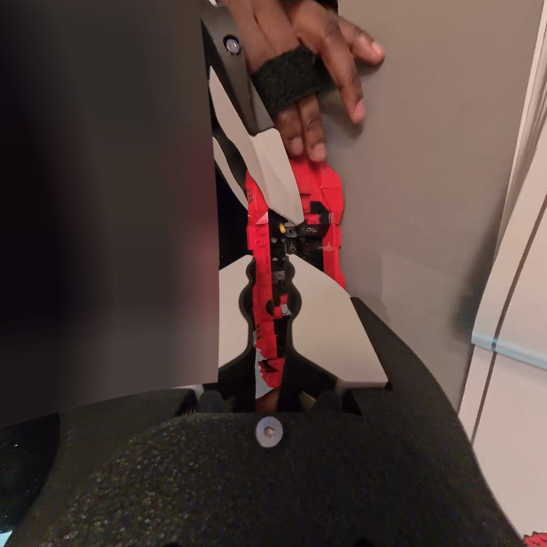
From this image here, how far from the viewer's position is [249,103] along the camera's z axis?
11.5 cm

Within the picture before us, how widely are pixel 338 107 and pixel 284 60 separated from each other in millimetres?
66

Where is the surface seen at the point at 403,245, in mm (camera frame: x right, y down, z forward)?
(81, -17, 143)

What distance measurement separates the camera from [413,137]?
133 mm

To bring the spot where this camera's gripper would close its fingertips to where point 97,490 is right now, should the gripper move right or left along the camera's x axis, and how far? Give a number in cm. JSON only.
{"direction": "left", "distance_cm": 3.0}

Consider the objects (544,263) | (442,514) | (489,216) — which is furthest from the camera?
(489,216)

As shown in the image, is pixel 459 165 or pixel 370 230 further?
pixel 370 230

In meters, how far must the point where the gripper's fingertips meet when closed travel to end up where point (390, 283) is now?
0.080

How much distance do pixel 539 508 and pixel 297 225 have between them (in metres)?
0.185

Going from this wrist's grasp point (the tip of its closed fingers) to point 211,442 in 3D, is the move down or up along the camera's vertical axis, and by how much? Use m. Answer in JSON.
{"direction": "down", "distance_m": 0.044}

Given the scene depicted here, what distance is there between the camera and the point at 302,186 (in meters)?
0.154

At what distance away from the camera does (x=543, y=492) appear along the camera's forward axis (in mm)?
102

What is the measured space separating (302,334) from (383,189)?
0.121 m

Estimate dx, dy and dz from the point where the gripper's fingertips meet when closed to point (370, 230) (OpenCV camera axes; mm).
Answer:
(69, -21, 14)

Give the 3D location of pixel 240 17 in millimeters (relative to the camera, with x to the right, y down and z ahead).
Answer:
(-17, -134, 120)

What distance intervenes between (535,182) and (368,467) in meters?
0.120

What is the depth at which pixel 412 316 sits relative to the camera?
141mm

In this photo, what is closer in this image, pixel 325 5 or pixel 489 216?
pixel 489 216

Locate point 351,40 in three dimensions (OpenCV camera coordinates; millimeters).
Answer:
(47, -141, 138)

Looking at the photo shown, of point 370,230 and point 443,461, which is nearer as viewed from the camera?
point 443,461

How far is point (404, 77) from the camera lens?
134mm

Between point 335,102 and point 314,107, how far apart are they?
2.01 inches

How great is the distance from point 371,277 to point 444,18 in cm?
14.2

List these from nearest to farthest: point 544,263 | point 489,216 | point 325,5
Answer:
point 544,263 < point 489,216 < point 325,5

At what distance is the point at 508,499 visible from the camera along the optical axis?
112mm

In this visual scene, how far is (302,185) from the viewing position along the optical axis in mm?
155

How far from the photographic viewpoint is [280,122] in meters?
0.134
